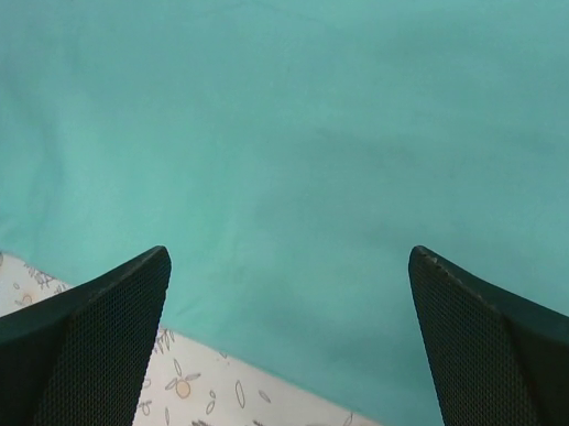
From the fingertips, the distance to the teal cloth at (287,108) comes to 10 centimeters.
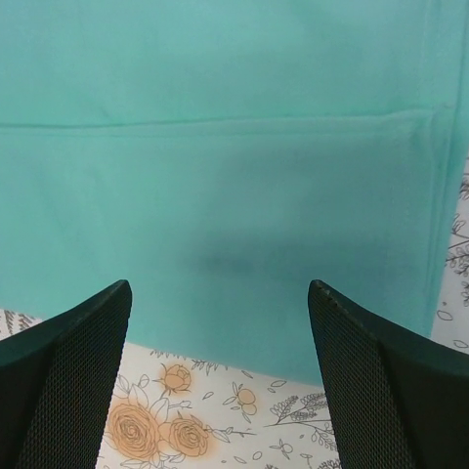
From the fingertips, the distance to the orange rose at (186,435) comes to 14 centimeters.
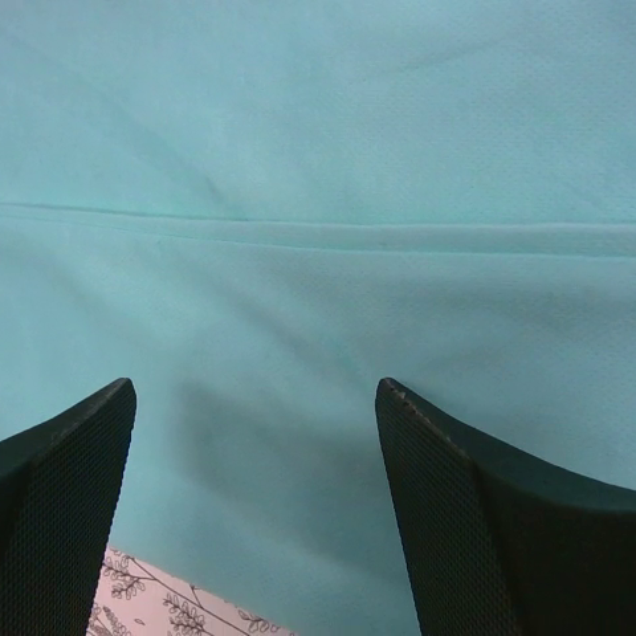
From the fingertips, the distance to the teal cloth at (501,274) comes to 7 centimeters.
